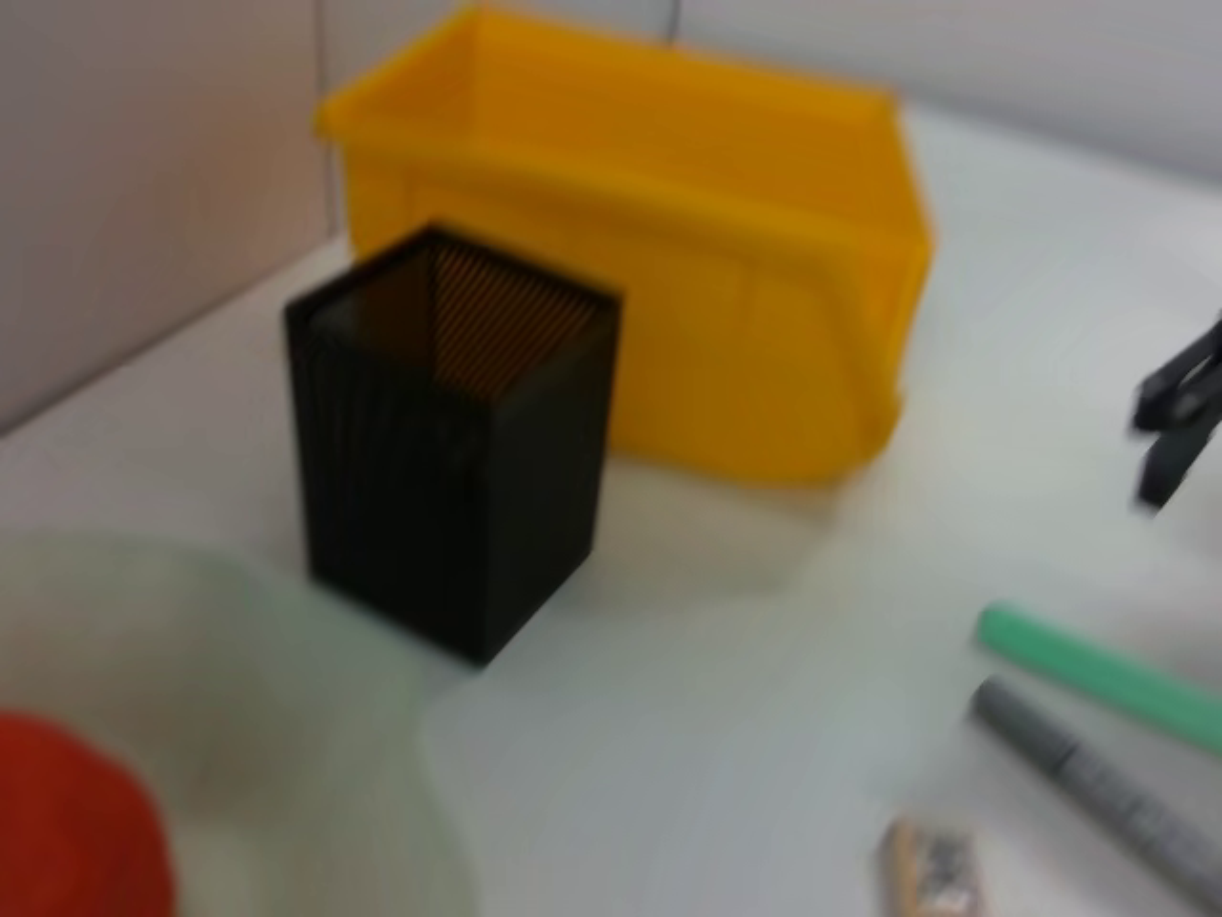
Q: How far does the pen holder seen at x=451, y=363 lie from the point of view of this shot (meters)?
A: approx. 0.399 meters
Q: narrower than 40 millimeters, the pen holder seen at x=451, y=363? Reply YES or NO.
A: NO
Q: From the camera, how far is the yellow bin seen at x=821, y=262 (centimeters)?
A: approx. 37.2 centimeters
